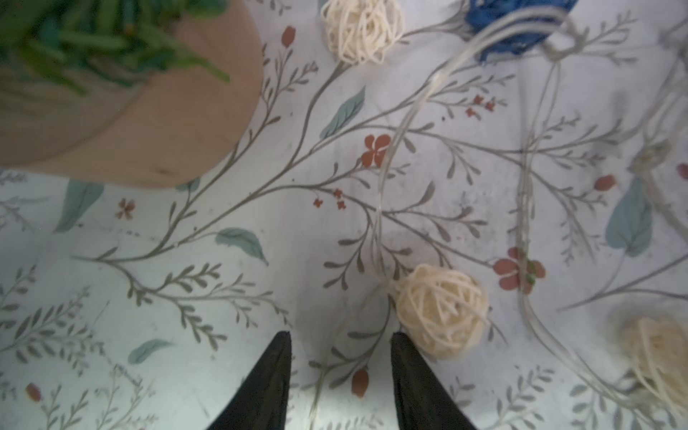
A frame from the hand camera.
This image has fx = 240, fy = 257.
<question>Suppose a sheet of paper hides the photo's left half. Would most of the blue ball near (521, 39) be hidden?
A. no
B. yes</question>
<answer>A</answer>
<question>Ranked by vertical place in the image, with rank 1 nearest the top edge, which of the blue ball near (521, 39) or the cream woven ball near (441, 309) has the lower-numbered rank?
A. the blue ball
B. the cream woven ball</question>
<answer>A</answer>
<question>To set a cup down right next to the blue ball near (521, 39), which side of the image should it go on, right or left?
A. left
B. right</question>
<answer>B</answer>
